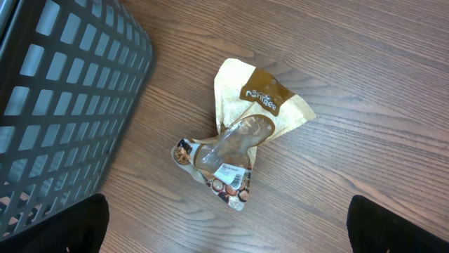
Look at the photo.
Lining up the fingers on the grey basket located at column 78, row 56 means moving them 153 millimeters left and 35 millimeters up.
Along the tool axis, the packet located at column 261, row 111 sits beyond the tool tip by 233 millimeters.
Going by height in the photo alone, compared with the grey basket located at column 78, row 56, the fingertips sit lower.
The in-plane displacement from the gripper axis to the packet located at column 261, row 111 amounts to 51 millimeters right and 51 millimeters down.
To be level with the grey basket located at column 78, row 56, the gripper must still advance 173 millimeters.
